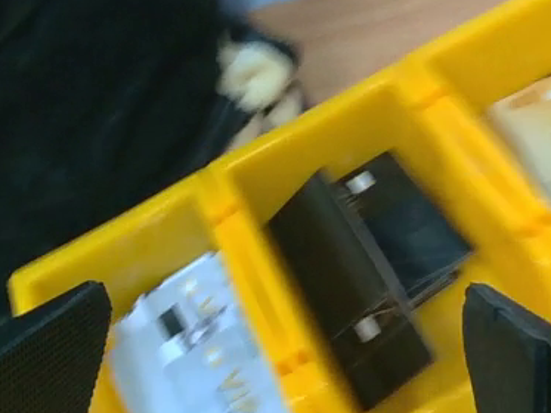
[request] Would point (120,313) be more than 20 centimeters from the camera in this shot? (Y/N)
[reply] Y
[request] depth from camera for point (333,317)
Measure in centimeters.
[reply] 33.5
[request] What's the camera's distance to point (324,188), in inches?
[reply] 14.3
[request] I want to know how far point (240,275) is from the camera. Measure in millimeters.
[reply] 310
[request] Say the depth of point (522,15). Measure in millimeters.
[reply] 359
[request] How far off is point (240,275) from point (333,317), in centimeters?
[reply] 5.9
